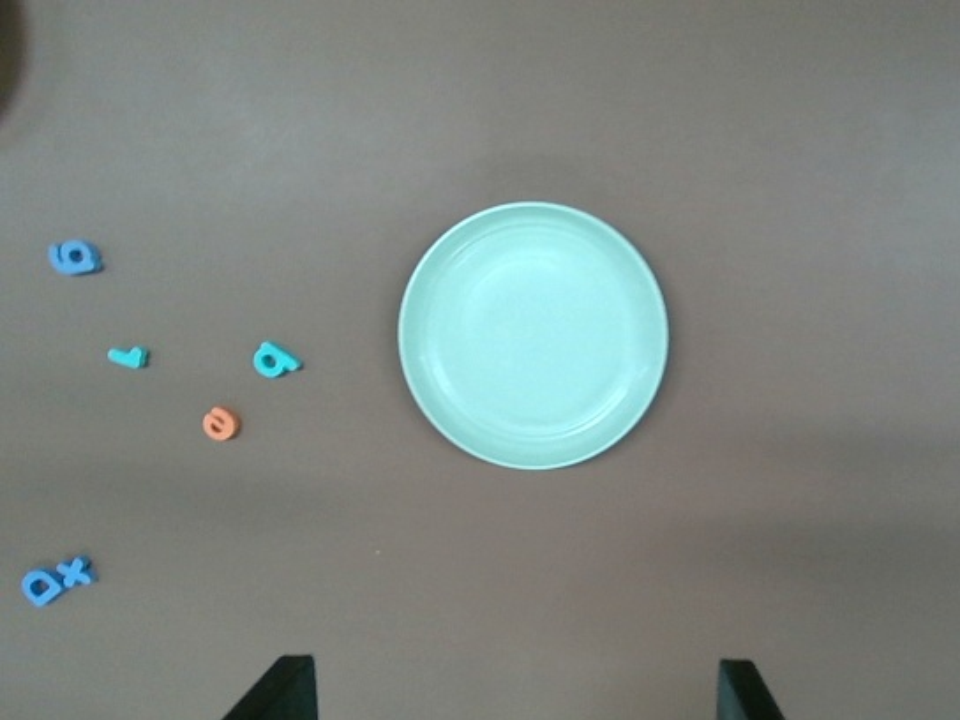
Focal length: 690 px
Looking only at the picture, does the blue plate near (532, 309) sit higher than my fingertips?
yes
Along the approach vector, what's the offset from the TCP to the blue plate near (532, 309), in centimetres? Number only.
37.3
